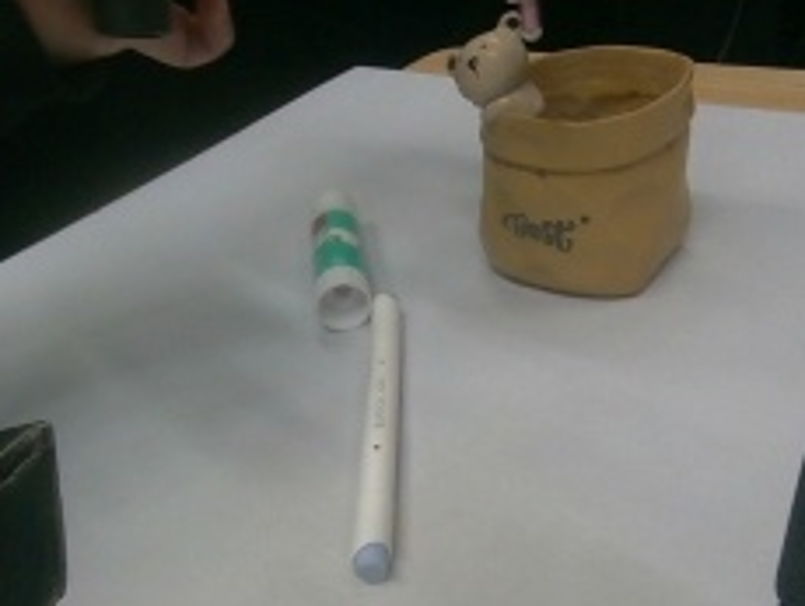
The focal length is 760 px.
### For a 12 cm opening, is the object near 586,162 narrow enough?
yes

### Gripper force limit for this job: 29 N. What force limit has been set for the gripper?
29 N

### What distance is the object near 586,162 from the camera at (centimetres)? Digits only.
27.1

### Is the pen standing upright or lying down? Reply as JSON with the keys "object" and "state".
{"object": "pen", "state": "lying down"}

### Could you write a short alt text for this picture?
A tan pot with a small bear figure on its rim stands on a white table near a pen and a green-and-white tube.

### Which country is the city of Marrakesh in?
Marrakesh is in Morocco.

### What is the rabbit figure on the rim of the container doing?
It's a bear, leaning over the rim.

